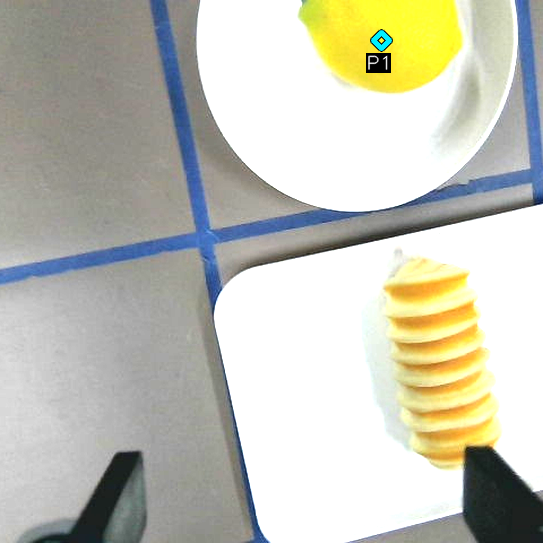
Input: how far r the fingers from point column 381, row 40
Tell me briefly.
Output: Around 229 millimetres to point column 381, row 40.
